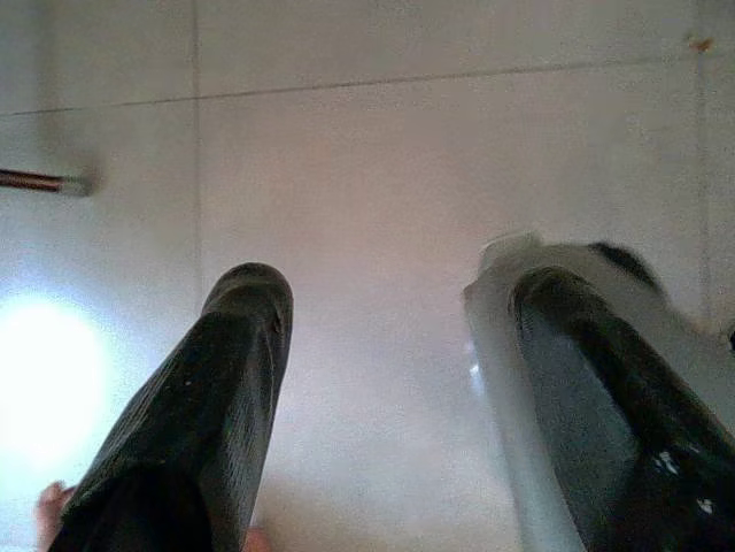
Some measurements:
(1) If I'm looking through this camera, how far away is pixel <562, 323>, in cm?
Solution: 7.8
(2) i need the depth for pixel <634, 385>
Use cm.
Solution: 6.2
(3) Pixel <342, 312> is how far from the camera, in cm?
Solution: 54.3
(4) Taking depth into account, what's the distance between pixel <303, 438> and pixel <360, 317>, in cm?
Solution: 15.8
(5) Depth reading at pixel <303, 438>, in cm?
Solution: 55.0
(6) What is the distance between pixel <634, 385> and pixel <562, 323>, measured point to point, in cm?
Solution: 1.7
